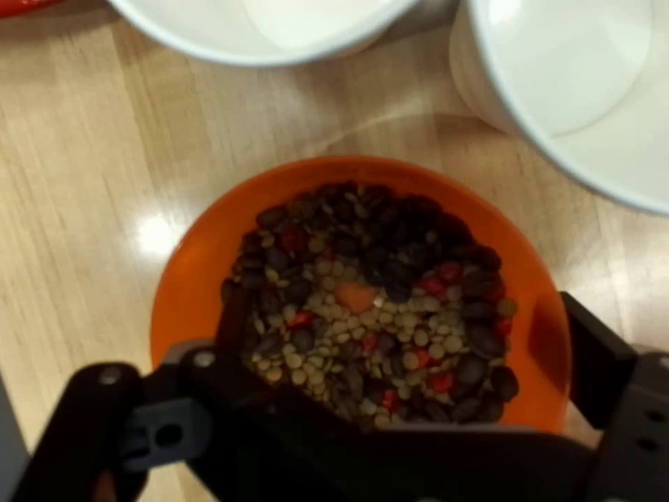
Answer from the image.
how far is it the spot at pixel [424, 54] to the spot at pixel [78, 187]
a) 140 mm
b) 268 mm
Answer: a
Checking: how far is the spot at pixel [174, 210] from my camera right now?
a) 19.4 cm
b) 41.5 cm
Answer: a
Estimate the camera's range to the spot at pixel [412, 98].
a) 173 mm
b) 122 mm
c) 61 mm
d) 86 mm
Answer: a
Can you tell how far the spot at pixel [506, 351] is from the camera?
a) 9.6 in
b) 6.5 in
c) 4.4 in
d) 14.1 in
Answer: b
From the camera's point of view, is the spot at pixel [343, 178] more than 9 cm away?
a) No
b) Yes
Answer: b
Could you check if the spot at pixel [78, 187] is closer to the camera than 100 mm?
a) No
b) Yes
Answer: a
